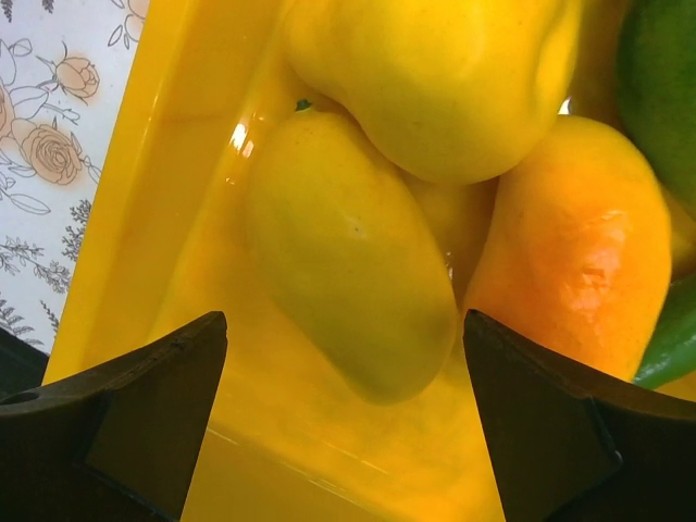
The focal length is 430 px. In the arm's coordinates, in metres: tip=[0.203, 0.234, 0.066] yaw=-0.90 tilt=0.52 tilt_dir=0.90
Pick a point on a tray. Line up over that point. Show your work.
Tray: pixel (132, 218)
Where the gripper would land: (344, 320)
Gap right in the picture ~ -0.069 m
Gap up in the picture ~ 0.037 m
Picture right, in the arm's axes = (cos(yaw), sin(yaw)) = (cos(-0.90), sin(-0.90)) = (0.622, -0.783)
Picture up, in the arm's axes = (-sin(yaw), cos(yaw)) = (0.783, 0.622)
Move = gap right * picture right + gap up * picture up = -0.069 * (0.622, -0.783) + 0.037 * (0.783, 0.622) = (-0.014, 0.077) m
New position = tip + move = (0.203, 0.234) + (-0.014, 0.077) = (0.189, 0.311) m
Distance to move = sqrt((-0.014)**2 + 0.077**2) = 0.078 m
Lined up before moving (within 0.02 m)? 0.078 >= 0.02, so no
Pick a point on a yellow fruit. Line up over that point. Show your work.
Yellow fruit: pixel (348, 250)
Where the gripper would land: (344, 320)
Gap right in the picture ~ 0.002 m
Gap up in the picture ~ 0.028 m
Picture right, in the arm's axes = (cos(yaw), sin(yaw)) = (cos(-0.90), sin(-0.90)) = (0.622, -0.783)
Picture up, in the arm's axes = (-sin(yaw), cos(yaw)) = (0.783, 0.622)
Move = gap right * picture right + gap up * picture up = 0.002 * (0.622, -0.783) + 0.028 * (0.783, 0.622) = (0.023, 0.016) m
New position = tip + move = (0.203, 0.234) + (0.023, 0.016) = (0.226, 0.250) m
Distance to move = sqrt(0.023**2 + 0.016**2) = 0.028 m
Lined up before moving (within 0.02 m)? 0.028 >= 0.02, so no
